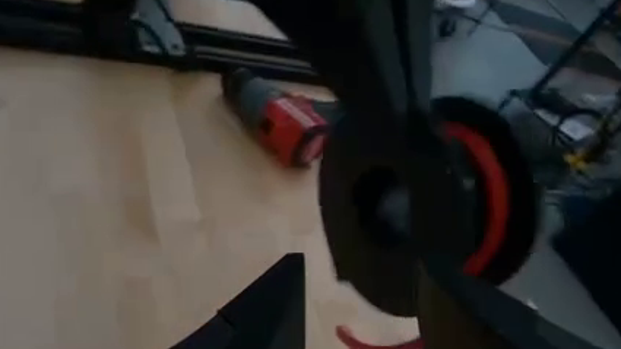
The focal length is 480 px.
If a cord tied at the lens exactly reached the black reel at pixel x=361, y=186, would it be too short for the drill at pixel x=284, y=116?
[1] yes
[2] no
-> 1
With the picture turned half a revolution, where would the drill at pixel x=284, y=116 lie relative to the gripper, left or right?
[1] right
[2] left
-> 1
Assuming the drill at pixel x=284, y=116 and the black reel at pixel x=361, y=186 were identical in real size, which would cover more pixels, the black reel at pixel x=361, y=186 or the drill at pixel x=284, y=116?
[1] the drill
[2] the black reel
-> 2
